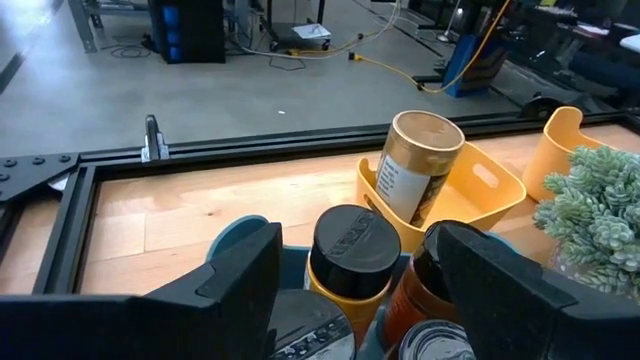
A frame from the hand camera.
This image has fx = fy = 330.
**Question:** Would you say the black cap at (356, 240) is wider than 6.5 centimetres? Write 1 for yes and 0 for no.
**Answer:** 0

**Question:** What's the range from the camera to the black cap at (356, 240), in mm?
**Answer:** 164 millimetres

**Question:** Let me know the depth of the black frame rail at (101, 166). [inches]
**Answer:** 12.4 inches

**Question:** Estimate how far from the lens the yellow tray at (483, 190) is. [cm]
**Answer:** 35.4 centimetres

